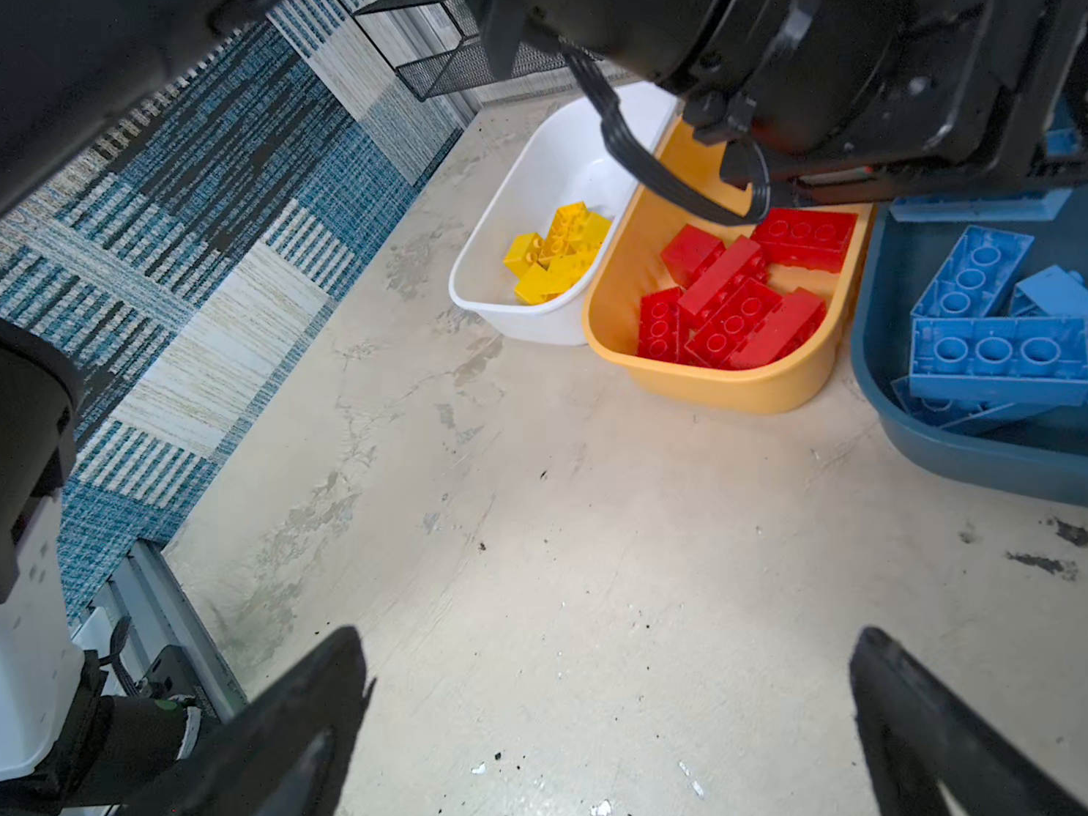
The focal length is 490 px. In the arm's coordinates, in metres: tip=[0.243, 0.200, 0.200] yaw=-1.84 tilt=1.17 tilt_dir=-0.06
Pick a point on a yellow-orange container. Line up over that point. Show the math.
Yellow-orange container: at (774, 387)
Going straight down, the gripper lands at: (789, 742)
Error right in the image ≈ 0.033 m, ignoring height (the point only appears left of the landing spot because of the viewpoint)
Error up in the image ≈ 0.145 m
Image right, in the arm's axes = (cos(yaw), sin(yaw)) = (cos(-1.84), sin(-1.84)) = (-0.266, -0.964)
Image up, in the arm's axes = (-sin(yaw), cos(yaw)) = (0.964, -0.266)
Move = error right × image right + error up × image up = 0.033 × (-0.266, -0.964) + 0.145 × (0.964, -0.266) = (0.131, -0.070) m
New position = tip + move = (0.243, 0.200) + (0.131, -0.070) = (0.374, 0.130) m
Distance to move = √(0.131² + (-0.070)²) = 0.149 m
Lined up already (within 0.02 m)? 0.149 ≥ 0.02, so no
